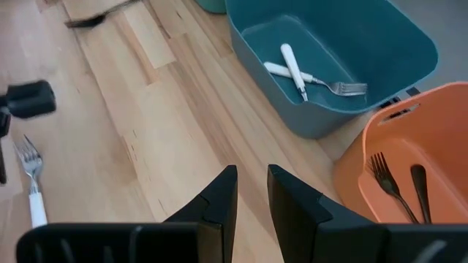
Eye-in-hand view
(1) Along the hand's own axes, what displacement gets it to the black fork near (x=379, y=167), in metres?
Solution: right 0.203 meters, down 0.112 meters and forward 0.207 meters
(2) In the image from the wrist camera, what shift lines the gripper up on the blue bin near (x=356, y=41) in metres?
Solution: right 0.186 meters and up 0.061 meters
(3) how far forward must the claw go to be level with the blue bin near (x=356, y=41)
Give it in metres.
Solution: 0.306 meters
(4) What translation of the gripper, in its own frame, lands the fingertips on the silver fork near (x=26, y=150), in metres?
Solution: left 0.307 meters, down 0.087 meters and forward 0.211 meters
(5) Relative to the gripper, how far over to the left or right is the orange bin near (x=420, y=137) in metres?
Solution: right 0.263 meters
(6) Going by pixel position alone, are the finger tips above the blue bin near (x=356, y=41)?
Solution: no
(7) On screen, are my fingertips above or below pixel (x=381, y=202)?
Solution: above
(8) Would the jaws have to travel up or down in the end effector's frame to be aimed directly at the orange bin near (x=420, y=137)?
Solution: down
